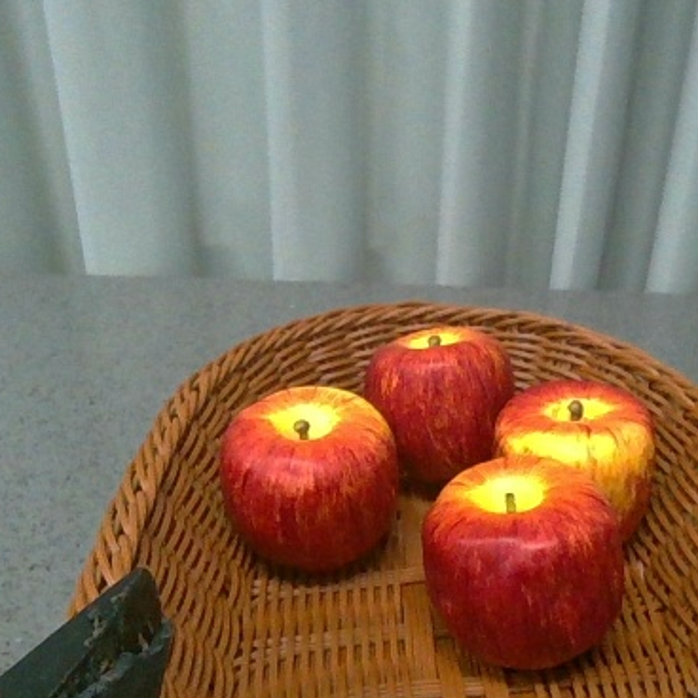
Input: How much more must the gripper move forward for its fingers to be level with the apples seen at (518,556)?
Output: Approximately 4.3 in.
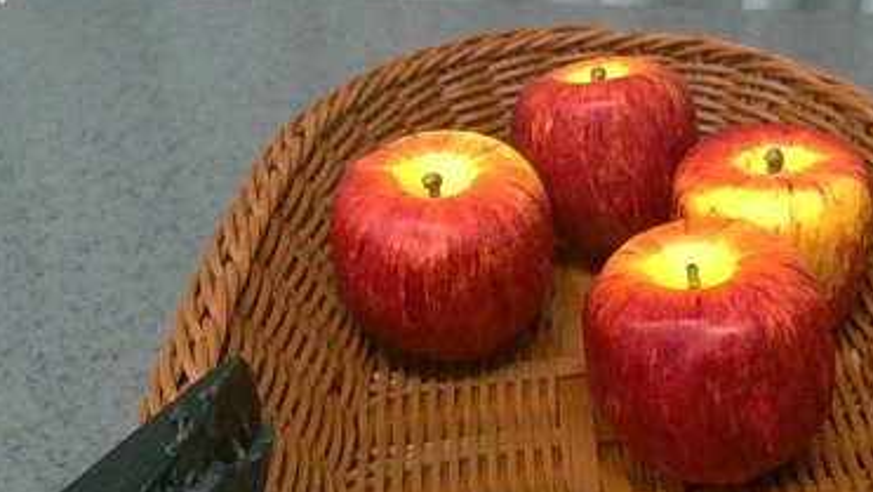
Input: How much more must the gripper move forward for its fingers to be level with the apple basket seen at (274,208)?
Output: Approximately 6.8 in.
